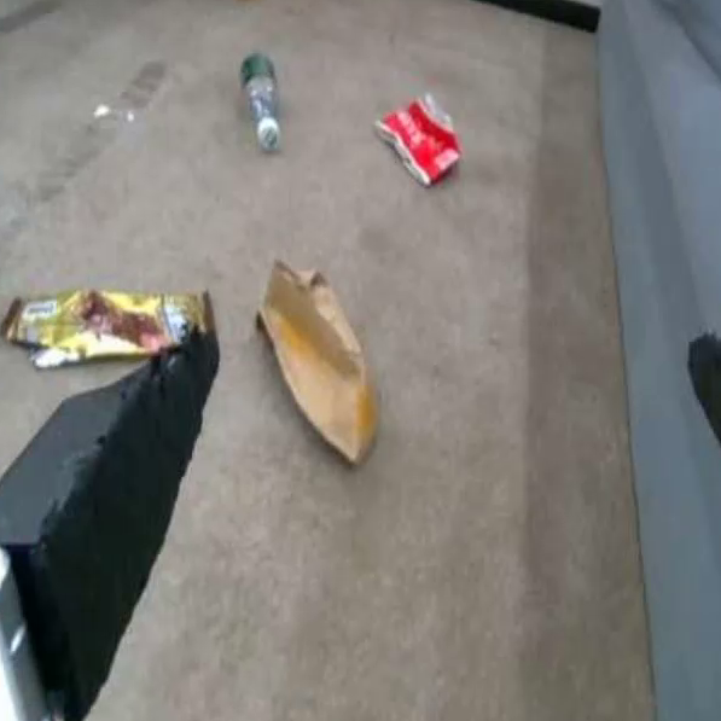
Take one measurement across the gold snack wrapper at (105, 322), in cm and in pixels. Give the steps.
Actual size ~ 6.5 cm
Edges: (102, 290), (109, 358)
Size in the image = sqrt((109 - 102)**2 + (358 - 290)**2) = 68 px
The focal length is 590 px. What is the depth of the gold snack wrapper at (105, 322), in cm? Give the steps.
Depth = focal length * actual size / size in the image = 590 * 6.5 / 68 = 56.4 cm
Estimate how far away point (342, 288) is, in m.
0.711
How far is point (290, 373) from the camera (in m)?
0.563
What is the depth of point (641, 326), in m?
0.633
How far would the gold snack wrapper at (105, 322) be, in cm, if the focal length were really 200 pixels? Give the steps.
Depth = focal length * actual size / size in the image = 200 * 6.5 / 68 = 19.1 cm
